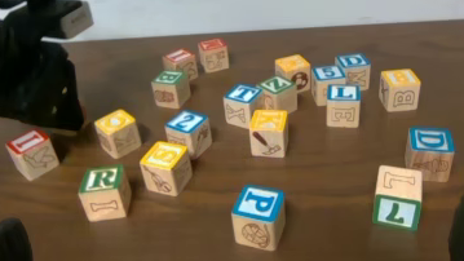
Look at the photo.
<question>Is less or more of the green-faced cube located at x=105, y=194 found on the photo's left half than on its right half?</question>
<answer>more</answer>
<question>Of the left or right border of the picture, which does the green-faced cube located at x=105, y=194 sit away from?</question>
<answer>right</answer>
